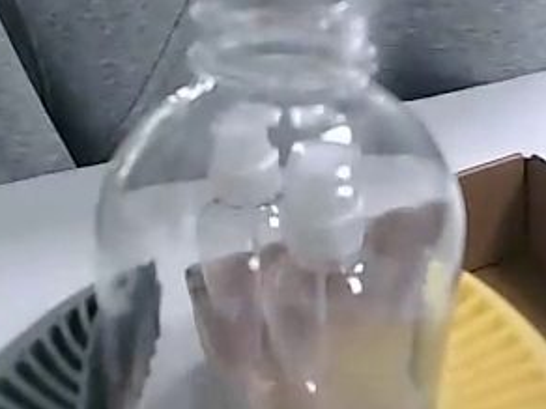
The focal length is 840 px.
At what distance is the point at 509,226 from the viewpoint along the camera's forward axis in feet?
1.243

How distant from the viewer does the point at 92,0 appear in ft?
1.516

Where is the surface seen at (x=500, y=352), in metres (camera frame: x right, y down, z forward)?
(0.026, 0.017, 0.101)

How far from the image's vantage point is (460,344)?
104 millimetres

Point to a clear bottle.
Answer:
[275,228]

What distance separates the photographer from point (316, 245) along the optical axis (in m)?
0.089

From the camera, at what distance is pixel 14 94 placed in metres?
0.483

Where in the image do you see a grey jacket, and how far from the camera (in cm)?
(23,2), 46.0 cm

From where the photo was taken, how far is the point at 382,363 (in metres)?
0.094

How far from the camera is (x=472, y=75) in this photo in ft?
1.763

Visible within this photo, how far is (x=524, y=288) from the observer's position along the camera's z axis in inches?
14.51
